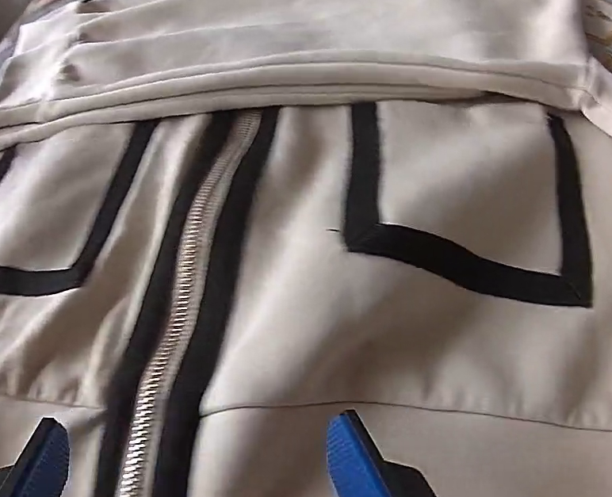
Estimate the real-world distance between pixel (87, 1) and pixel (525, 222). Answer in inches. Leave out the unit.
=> 17.8
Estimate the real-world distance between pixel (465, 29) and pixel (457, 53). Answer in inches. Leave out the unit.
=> 1.3
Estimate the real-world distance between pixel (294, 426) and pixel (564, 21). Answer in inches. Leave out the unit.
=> 12.2
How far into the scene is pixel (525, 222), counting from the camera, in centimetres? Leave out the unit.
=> 19.6
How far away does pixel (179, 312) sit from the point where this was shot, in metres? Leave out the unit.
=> 0.182
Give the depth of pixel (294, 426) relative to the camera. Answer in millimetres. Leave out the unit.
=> 146
